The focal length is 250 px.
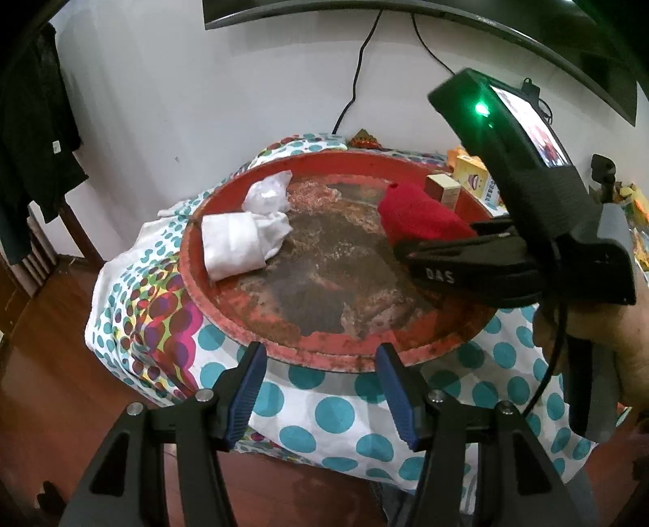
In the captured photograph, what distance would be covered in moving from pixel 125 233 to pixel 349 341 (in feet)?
3.79

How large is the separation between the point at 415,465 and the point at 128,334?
44.3 centimetres

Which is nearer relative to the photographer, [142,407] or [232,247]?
[142,407]

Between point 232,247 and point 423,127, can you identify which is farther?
point 423,127

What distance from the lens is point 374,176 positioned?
1.158ft

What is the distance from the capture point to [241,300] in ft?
0.68

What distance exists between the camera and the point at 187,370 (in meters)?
0.17

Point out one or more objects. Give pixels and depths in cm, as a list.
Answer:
- white plastic bag (270,195): 24.7 cm
- round red worn tray (227,320): 14.7 cm
- white sock (235,243): 19.8 cm
- small beige box (444,189): 21.2 cm

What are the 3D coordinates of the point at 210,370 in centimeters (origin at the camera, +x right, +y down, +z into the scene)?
(-8.2, 6.8, 16.4)

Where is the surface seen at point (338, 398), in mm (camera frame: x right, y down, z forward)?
(12, 77, 148)

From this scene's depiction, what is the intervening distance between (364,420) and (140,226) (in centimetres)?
105.7

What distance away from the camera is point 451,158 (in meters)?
0.38

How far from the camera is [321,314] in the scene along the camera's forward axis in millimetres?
194

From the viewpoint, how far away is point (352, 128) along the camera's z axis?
0.45 metres

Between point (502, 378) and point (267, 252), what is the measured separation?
0.759 feet

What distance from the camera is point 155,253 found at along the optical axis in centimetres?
47.4

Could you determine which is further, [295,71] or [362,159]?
[295,71]

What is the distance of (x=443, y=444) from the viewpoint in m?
0.05
